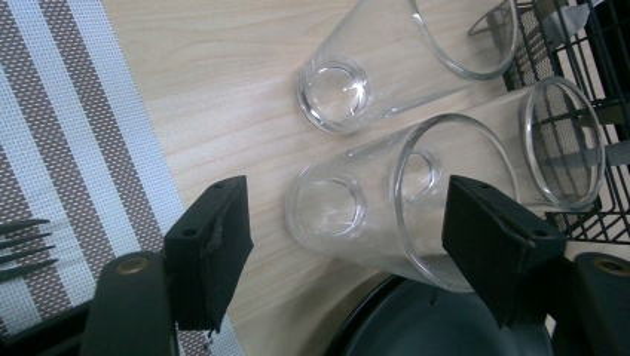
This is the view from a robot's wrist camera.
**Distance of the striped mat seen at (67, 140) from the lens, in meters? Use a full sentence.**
The striped mat seen at (67, 140) is at a depth of 0.153 m.

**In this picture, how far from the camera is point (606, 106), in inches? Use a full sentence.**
In this image, the depth of point (606, 106) is roughly 9.6 in.

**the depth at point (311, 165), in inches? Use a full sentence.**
Point (311, 165) appears at a camera distance of 8.0 in.

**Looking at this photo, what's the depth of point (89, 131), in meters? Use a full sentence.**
Point (89, 131) is at a depth of 0.157 m.

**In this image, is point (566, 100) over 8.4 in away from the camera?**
no

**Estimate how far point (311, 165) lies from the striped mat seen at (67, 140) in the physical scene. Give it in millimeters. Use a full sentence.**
The segment joining the striped mat seen at (67, 140) and point (311, 165) has a length of 127 mm.

